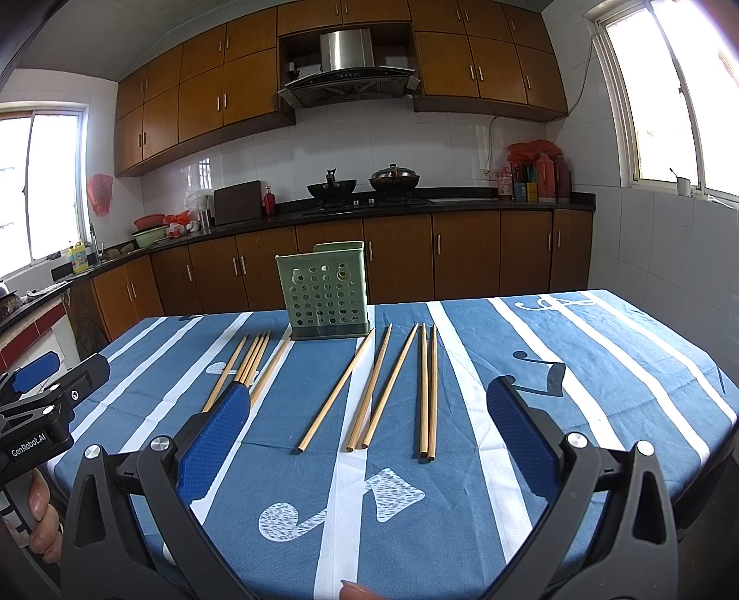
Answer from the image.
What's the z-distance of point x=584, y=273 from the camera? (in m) 1.57m
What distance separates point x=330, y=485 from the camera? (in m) 0.21m
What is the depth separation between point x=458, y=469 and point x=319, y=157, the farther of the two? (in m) 1.70m
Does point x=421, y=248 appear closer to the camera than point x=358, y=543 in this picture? Nope
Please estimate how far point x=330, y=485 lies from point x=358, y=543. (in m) 0.06m
